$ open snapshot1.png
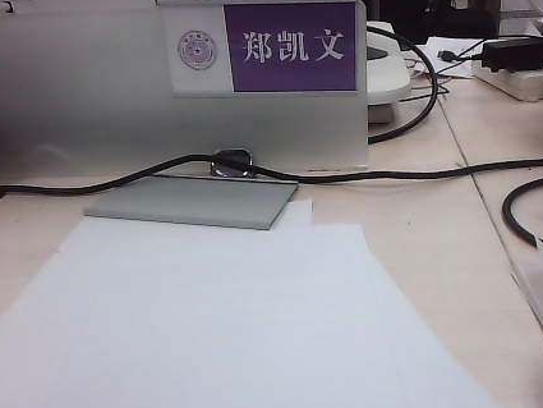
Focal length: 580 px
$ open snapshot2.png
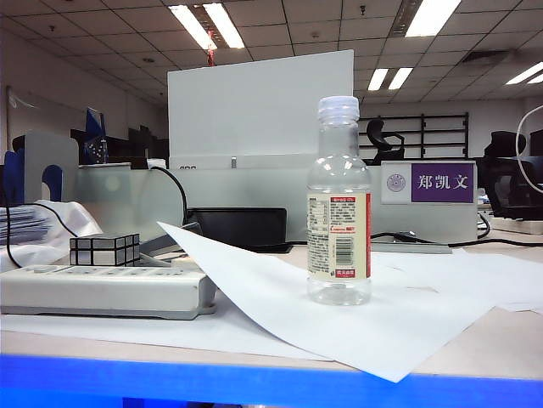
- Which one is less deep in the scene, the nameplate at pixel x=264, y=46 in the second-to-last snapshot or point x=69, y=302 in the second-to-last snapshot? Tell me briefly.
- Closer: point x=69, y=302 in the second-to-last snapshot
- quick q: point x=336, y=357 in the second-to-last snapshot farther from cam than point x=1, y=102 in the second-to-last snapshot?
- No
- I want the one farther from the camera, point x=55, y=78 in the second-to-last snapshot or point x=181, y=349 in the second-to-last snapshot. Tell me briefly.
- The farther one is point x=55, y=78 in the second-to-last snapshot.
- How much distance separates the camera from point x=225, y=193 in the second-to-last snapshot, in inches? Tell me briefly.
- Close to 22.2 in.
